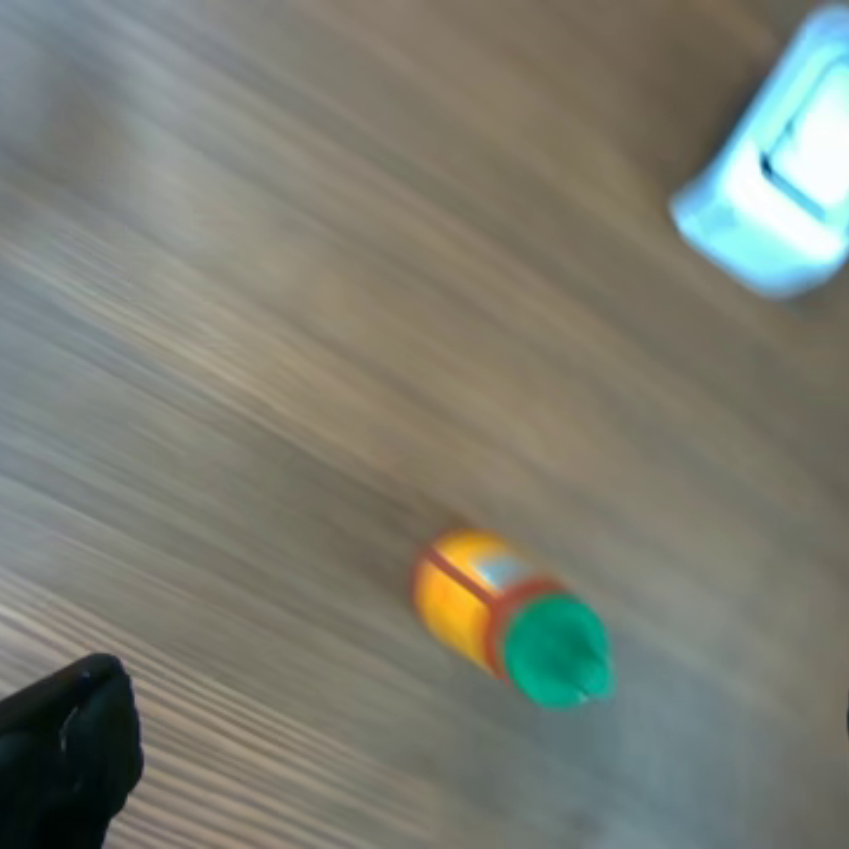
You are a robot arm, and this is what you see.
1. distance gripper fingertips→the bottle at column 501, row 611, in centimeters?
About 21.2 centimeters.
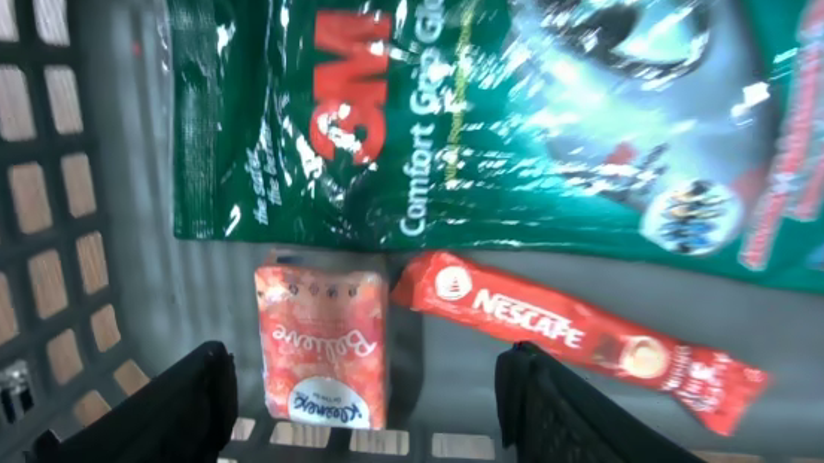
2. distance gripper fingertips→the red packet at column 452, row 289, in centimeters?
About 11.5 centimeters.
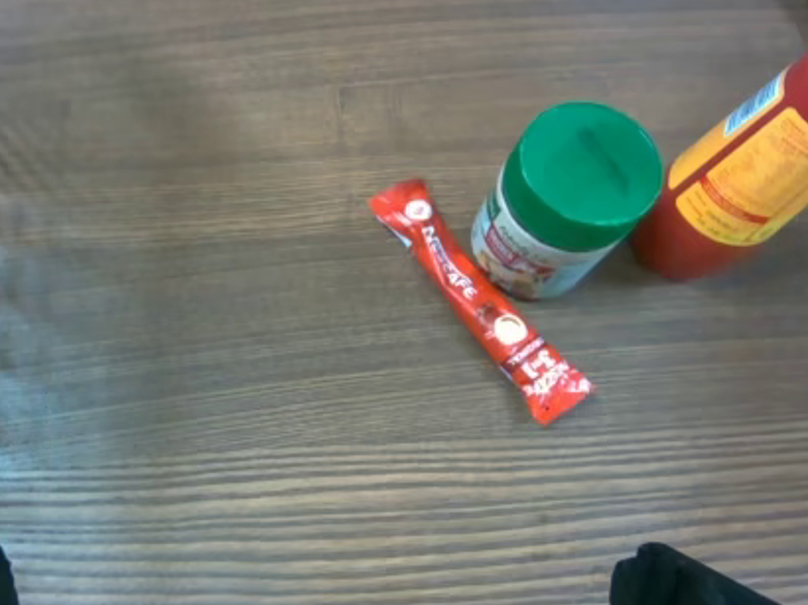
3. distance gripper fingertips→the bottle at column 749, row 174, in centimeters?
About 28.6 centimeters.
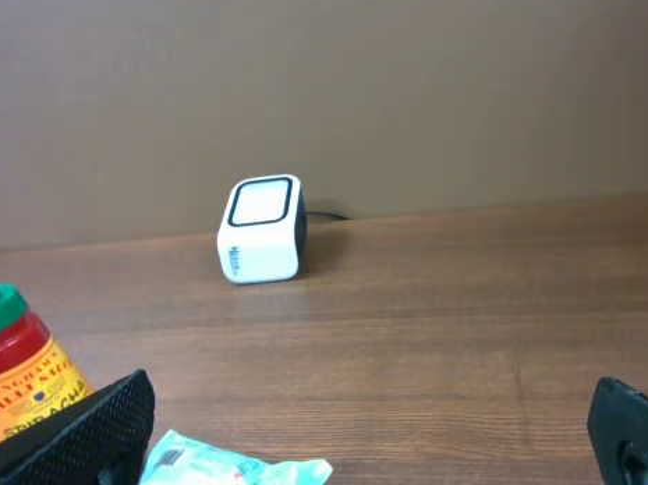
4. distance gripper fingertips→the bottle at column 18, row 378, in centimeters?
About 23.4 centimeters.
